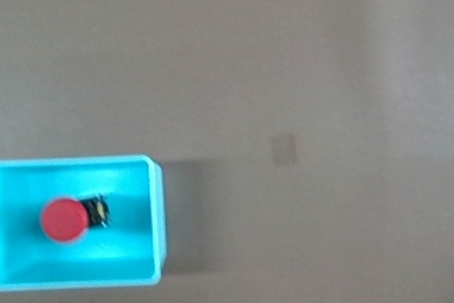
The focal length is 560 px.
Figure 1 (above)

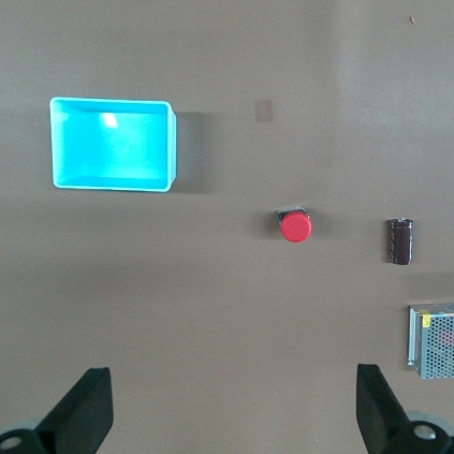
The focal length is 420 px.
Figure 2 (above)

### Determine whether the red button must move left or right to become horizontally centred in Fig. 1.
right

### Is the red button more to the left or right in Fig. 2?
right

